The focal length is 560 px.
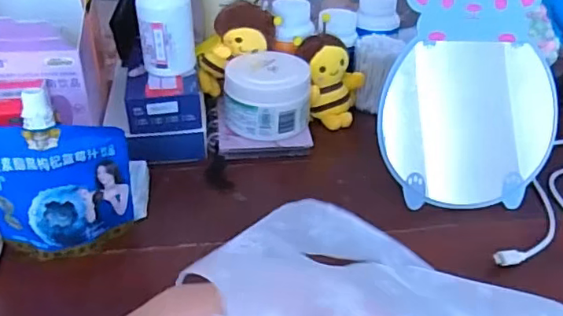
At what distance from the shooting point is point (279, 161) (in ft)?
1.864

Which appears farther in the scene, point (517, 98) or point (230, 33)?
point (230, 33)

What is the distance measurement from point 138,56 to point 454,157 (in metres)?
0.326

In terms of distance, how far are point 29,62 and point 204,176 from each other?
0.189 metres

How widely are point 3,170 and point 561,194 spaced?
0.476m

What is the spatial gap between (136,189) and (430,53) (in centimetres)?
28.4

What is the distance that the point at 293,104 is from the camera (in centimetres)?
56.0

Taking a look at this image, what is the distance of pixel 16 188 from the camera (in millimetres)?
414

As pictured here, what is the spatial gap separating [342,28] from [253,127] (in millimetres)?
165

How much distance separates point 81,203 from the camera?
0.431 metres

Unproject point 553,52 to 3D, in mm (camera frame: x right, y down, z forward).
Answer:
(288, -113, 592)

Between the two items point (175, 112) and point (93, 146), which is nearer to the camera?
point (93, 146)

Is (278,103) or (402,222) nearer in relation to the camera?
(402,222)

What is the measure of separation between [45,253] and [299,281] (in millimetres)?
342

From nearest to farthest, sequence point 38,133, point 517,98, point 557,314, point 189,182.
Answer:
point 557,314
point 38,133
point 517,98
point 189,182

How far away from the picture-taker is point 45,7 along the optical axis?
0.514m

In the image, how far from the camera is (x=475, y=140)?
501 mm

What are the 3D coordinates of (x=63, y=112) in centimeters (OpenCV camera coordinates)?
(-19.5, -4.1, 49.2)

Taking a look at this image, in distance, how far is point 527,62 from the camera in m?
0.485

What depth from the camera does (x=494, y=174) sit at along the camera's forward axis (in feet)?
1.659

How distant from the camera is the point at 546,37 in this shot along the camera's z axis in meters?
0.603

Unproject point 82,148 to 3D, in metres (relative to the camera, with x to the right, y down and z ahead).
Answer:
(-0.148, -0.008, 0.410)

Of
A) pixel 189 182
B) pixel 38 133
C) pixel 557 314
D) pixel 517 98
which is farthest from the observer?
pixel 189 182
